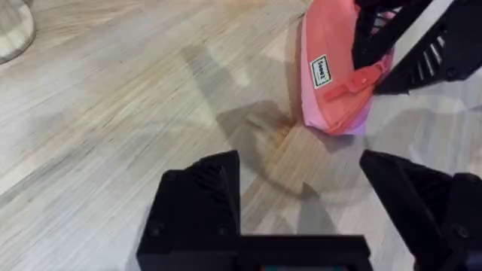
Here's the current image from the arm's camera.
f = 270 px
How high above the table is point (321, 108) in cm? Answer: 3.5
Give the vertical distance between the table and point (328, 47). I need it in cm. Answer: 6.0
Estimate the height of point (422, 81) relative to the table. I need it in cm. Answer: 12.2
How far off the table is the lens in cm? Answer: 23.1
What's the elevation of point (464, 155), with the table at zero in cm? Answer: 0.0
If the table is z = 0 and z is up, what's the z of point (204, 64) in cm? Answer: 0.0
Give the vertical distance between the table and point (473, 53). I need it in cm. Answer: 15.6
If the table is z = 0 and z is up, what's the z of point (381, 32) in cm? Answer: 12.0
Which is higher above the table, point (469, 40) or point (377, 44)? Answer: point (469, 40)
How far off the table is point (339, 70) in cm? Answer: 6.6
